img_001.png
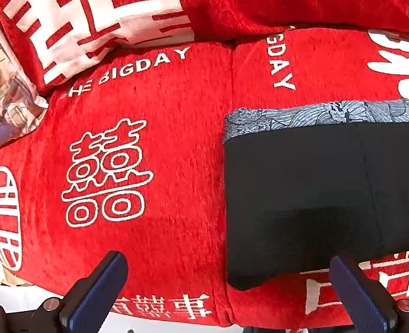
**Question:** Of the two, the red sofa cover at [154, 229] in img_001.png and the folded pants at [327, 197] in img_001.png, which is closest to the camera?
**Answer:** The folded pants is nearer.

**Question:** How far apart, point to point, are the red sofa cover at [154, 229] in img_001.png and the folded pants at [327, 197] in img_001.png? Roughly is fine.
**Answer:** It comes to 0.24 meters.

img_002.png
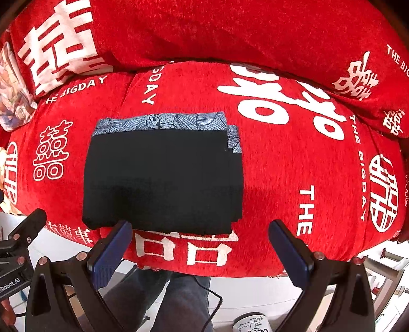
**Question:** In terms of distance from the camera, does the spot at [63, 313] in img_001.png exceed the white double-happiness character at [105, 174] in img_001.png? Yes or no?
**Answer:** no

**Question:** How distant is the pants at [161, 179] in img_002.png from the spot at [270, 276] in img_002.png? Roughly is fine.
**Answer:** About 0.33 meters, straight-line.

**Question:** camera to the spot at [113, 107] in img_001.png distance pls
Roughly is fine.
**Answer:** Estimated at 0.41 meters.

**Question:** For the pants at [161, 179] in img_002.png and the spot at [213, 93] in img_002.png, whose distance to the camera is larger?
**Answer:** The spot at [213, 93] in img_002.png, I'd say.

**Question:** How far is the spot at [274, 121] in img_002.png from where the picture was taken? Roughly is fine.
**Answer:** 0.33 meters or so.

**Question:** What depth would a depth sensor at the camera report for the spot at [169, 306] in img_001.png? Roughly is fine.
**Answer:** About 0.34 meters.

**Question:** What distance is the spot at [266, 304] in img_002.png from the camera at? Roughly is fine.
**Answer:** Estimated at 0.71 meters.

